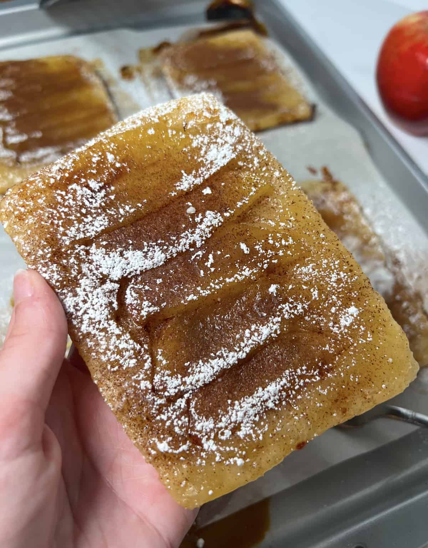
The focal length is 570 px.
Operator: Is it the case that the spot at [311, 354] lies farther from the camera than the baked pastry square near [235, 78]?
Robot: Nope.
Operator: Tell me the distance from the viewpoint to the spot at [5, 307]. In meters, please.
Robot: 0.312 meters.
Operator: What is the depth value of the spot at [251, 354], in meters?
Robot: 0.228 meters.
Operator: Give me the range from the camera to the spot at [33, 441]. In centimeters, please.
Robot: 21.9 centimeters.
